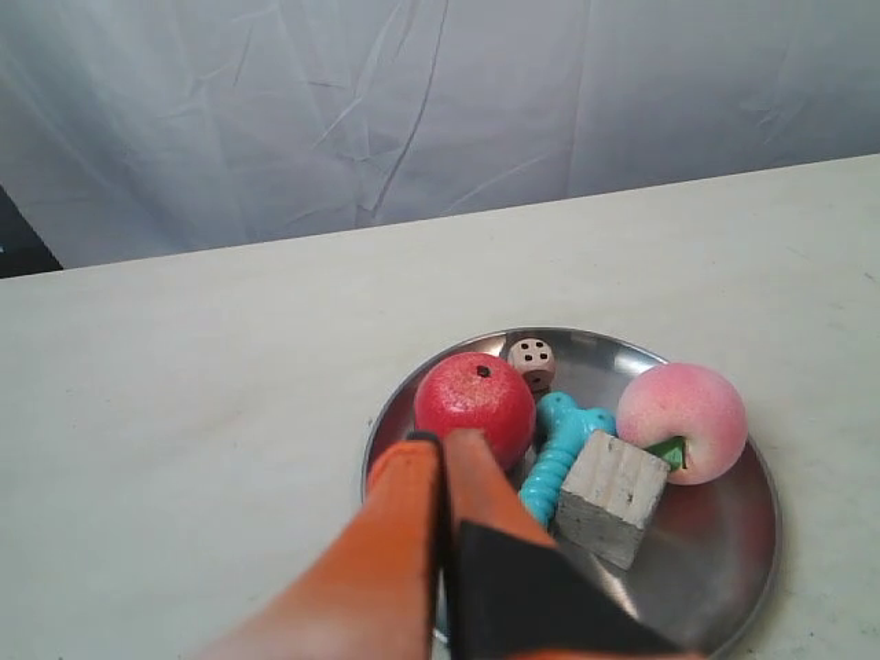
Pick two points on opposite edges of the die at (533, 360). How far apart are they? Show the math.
True size ≈ 3.9 cm
Edges: (519, 341), (550, 381)
Size in the image = √((550 − 519)² + (381 − 341)²) = 51 px
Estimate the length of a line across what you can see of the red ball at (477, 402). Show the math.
True size ≈ 7.9 cm
Edges: (425, 377), (533, 429)
Size in the image = √((533 − 425)² + (429 − 377)²) = 120 px
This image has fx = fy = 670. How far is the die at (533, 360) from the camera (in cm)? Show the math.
Distance = focal length × true size / size in the image = 670 × 3.9 / 51 = 51.2 cm
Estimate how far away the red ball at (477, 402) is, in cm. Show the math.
Distance = focal length × true size / size in the image = 670 × 7.9 / 120 = 44.1 cm
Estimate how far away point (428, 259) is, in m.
0.650
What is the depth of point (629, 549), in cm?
40.2
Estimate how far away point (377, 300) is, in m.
0.603
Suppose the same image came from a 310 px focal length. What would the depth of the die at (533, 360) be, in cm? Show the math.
Distance = focal length × true size / size in the image = 310 × 3.9 / 51 = 23.7 cm
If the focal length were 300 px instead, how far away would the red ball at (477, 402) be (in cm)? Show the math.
Distance = focal length × true size / size in the image = 300 × 7.9 / 120 = 19.8 cm
